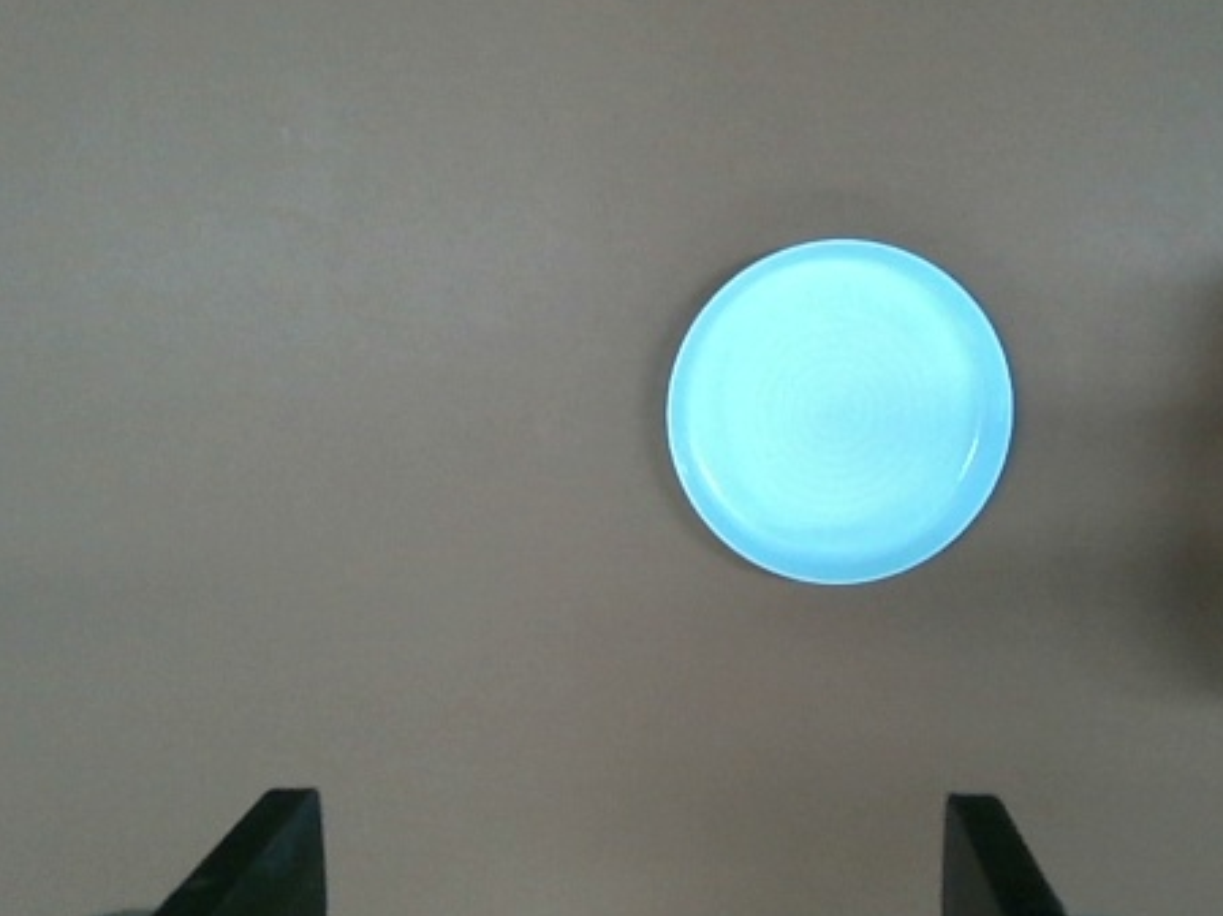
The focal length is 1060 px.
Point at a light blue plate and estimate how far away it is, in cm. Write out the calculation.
Pixel: (838, 400)
Edge pixels: (667, 411), (1012, 411)
Size in the image = 1012 − 667 = 345 px
Physical size ≈ 18.7 cm
Distance from the camera = focal length × physical size / size in the image = 1060 × 18.7 / 345 = 57.5 cm
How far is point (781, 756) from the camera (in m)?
0.61
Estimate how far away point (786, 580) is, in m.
0.60
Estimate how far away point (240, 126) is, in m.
0.56
